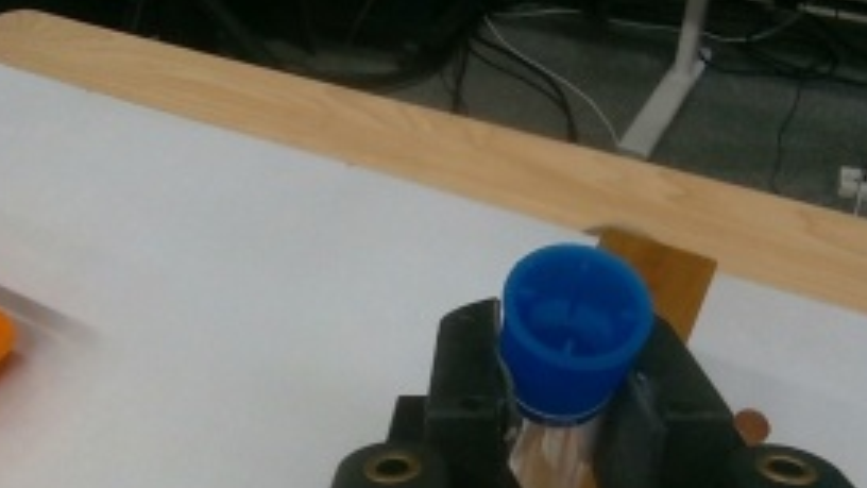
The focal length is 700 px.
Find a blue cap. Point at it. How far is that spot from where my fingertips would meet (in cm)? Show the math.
Where the fingertips would meet: at (534, 364), depth ≈ 11.2 cm
Blue cap: at (578, 323), depth ≈ 9.7 cm
Forward = object depth − fingertip depth = 9.7 − 11.2 = -1.5 cm
Right of the fingertips ≈ 0.5 cm
Down from the fingertips ≈ -0.7 cm
Straight-line distance = √(forward² + right² + down²) = √((-1.5)² + 0.5² + (-0.7)²) = 1.7 cm
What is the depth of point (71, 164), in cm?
38.8
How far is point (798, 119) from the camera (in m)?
1.522
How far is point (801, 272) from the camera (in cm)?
35.1
